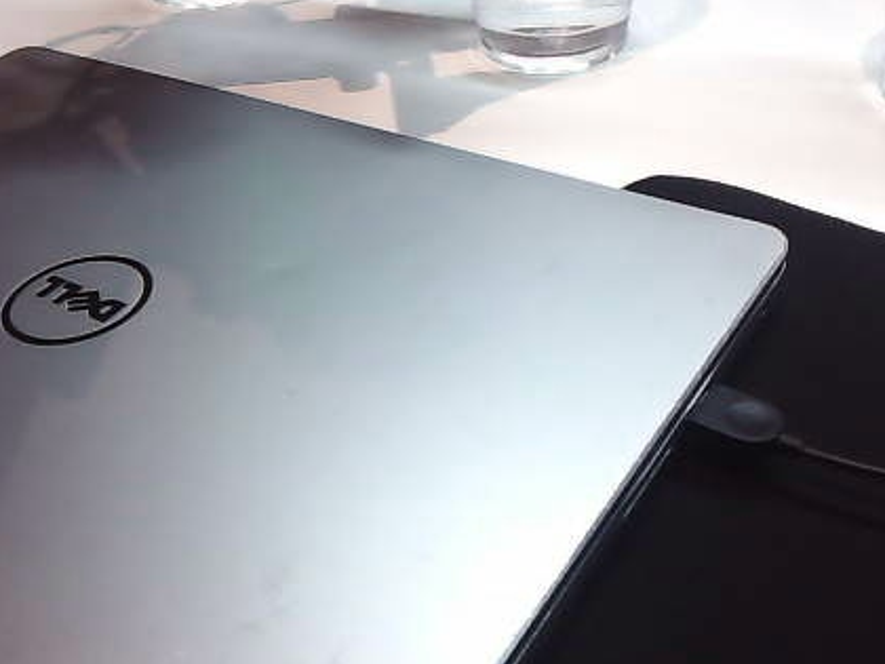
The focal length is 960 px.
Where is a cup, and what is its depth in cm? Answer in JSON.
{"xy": [553, 17], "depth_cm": 37.8}
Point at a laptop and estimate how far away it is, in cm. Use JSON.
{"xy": [234, 412], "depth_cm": 22.5}
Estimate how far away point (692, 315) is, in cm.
24.3
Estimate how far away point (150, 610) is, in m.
0.187
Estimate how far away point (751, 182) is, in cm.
33.0
